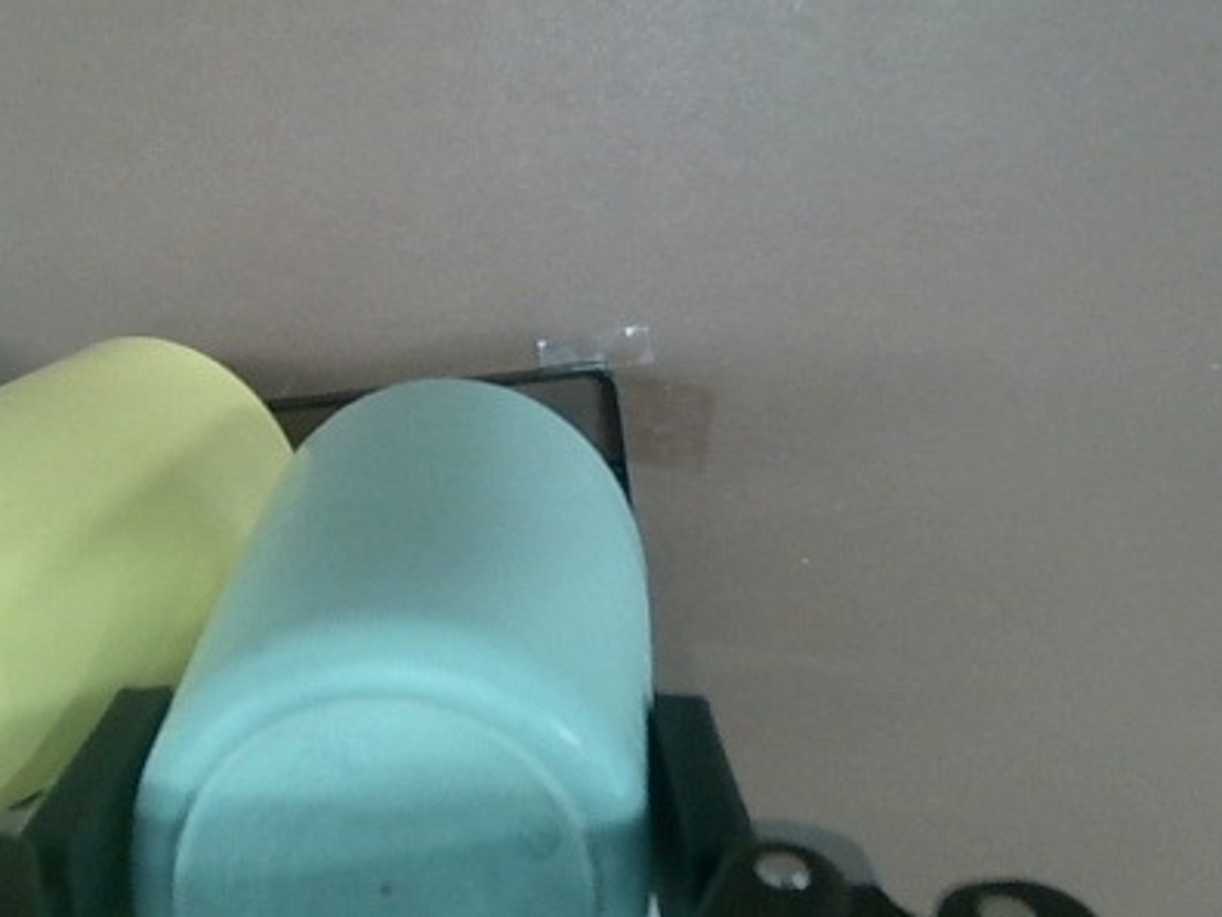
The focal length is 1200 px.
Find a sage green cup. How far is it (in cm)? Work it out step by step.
Position in the image: (415, 757)
Edge pixels: (168, 716), (646, 716)
Size in the image = 646 − 168 = 478 px
Real size ≈ 5.2 cm
Depth = focal length × real size / size in the image = 1200 × 5.2 / 478 = 13.1 cm
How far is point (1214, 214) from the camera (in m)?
0.312
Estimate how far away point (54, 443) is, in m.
0.201
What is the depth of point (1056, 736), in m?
0.326
